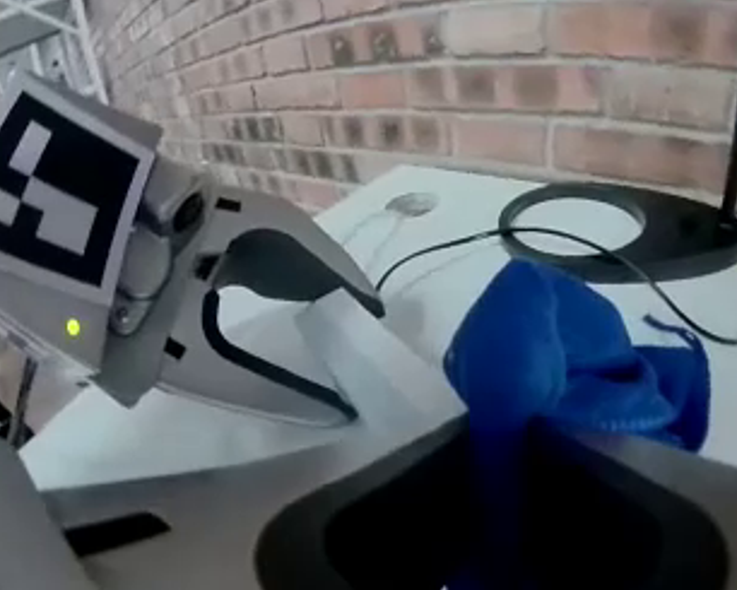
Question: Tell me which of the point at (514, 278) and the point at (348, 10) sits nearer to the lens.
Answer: the point at (514, 278)

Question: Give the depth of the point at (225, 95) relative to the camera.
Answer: around 715 millimetres

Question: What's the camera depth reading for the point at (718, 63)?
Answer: around 158 millimetres

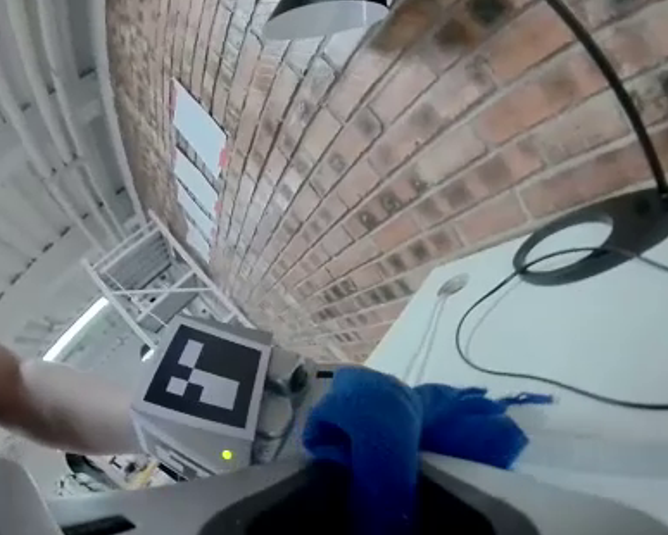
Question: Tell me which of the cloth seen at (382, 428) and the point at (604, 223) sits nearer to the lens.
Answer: the cloth seen at (382, 428)

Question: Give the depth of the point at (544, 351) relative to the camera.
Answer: around 159 millimetres

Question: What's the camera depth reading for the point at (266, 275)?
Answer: around 1138 millimetres

